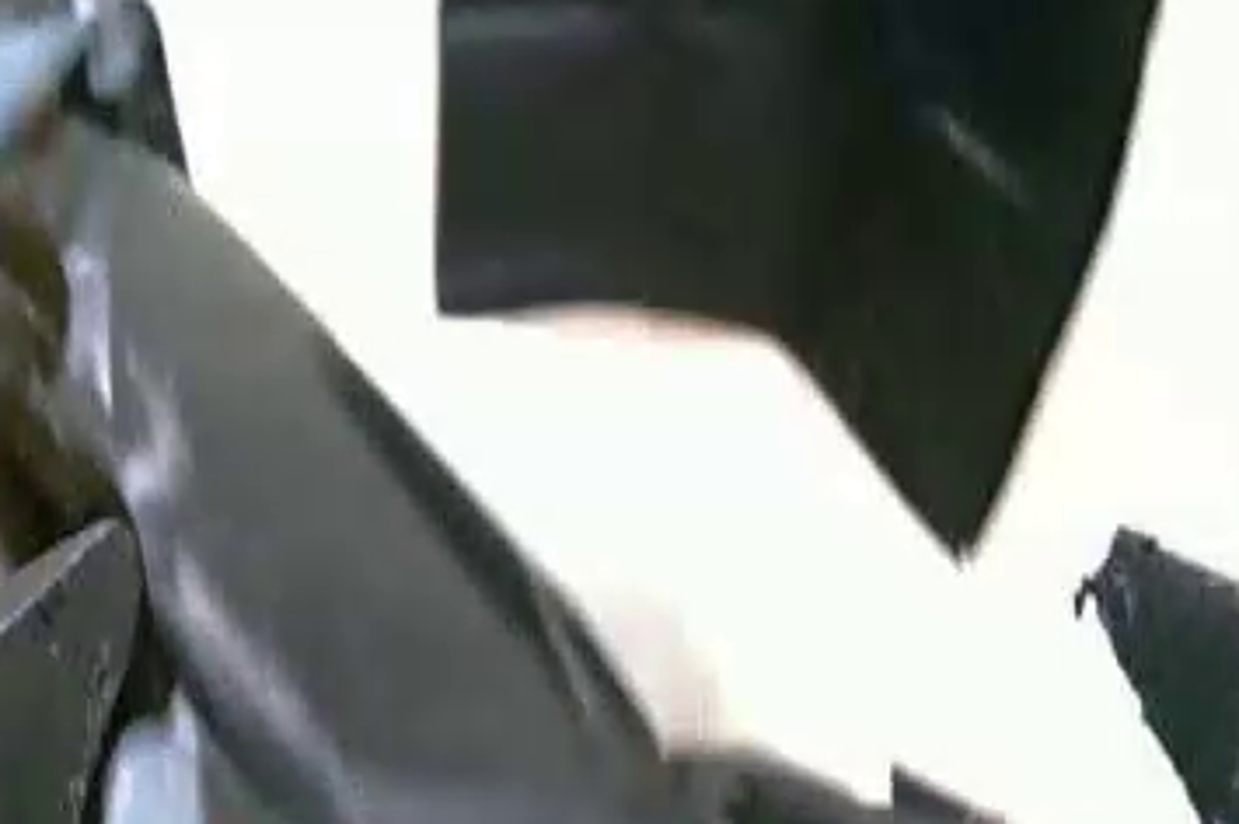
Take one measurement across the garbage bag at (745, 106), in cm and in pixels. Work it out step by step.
Physical size ≈ 26.7 cm
Edge pixels: (442, 96), (1129, 119)
Size in pixels = √((1129 - 442)² + (119 - 96)²) = 687 px
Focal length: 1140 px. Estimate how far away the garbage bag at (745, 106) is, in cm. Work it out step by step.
Depth = focal length · physical size / size in pixels = 1140 · 26.7 / 687 = 44.3 cm
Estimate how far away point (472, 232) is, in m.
0.528
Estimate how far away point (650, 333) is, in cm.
58.4
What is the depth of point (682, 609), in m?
0.641
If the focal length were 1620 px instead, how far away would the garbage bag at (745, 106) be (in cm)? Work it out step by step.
Depth = focal length · physical size / size in pixels = 1620 · 26.7 / 687 = 63.0 cm
